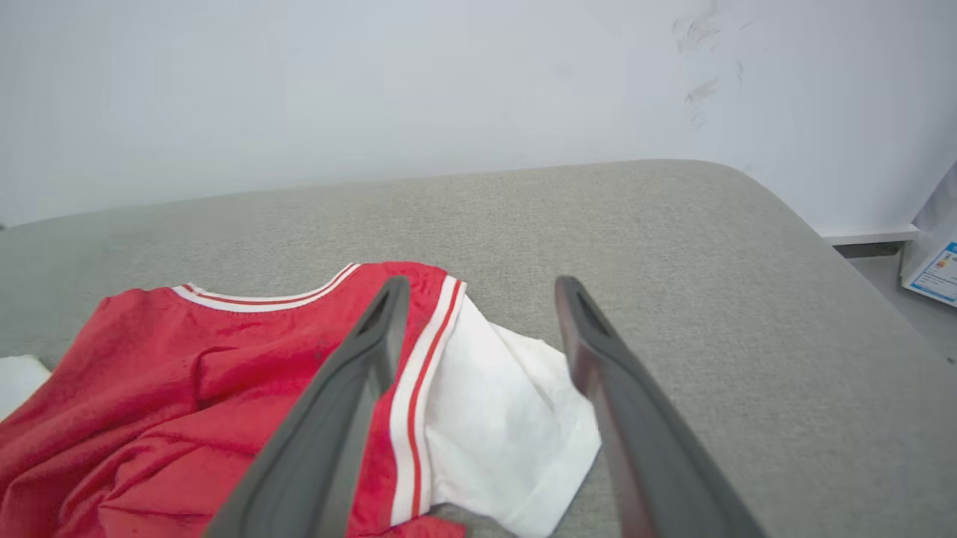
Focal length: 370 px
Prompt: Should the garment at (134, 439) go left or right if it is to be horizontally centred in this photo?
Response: Right.

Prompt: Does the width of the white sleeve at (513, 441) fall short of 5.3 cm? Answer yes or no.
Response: No.

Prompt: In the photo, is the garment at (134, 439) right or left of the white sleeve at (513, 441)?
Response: Left.

